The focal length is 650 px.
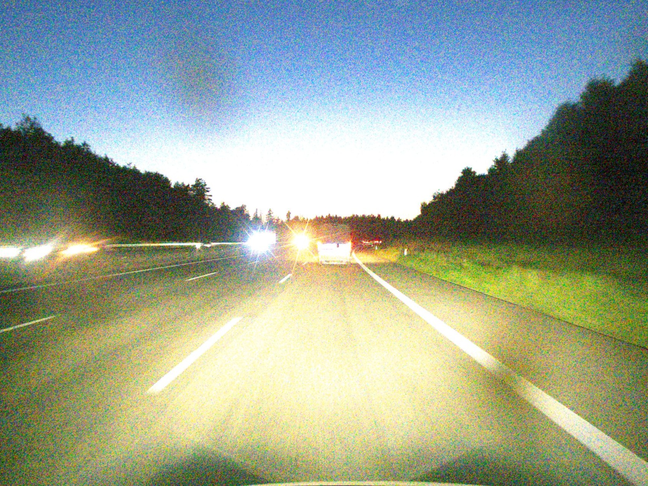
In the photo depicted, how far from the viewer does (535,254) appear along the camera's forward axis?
27959 millimetres

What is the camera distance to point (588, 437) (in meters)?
5.28

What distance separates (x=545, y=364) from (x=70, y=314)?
30.7 ft

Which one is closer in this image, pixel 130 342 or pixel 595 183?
pixel 130 342

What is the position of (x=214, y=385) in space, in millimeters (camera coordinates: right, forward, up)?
(-1163, 6971, -1444)

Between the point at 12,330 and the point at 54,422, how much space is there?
6.15 metres

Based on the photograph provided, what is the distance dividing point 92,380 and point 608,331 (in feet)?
29.2

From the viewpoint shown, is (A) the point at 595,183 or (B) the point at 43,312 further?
(A) the point at 595,183

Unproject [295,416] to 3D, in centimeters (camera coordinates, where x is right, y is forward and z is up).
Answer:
(-26, 603, -152)

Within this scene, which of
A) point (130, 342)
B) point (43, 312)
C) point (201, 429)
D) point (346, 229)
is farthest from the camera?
point (346, 229)

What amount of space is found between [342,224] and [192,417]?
107 feet

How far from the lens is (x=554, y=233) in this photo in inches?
1065

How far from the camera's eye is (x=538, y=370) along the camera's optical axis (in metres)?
8.05

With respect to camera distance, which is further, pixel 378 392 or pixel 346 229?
pixel 346 229

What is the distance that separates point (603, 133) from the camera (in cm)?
4228

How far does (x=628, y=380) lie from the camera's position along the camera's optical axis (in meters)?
7.52

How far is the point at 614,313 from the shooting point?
12388 mm

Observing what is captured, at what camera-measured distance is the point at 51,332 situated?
10.9 metres

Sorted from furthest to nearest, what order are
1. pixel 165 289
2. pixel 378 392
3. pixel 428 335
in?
pixel 165 289 > pixel 428 335 > pixel 378 392

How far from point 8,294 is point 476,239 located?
28.3 meters

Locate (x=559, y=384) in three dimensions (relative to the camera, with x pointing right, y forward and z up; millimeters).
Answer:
(2627, 7248, -1503)

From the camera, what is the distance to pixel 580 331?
11689mm

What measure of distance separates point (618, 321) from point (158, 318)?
28.2 ft
